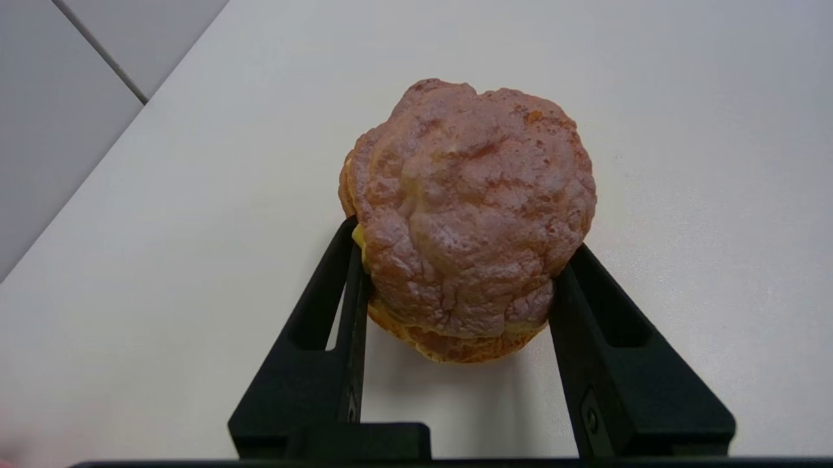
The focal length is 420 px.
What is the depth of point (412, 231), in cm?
10.2
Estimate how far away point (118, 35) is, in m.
0.22
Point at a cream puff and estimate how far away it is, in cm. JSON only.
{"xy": [465, 214], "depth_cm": 9.7}
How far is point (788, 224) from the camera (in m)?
0.15
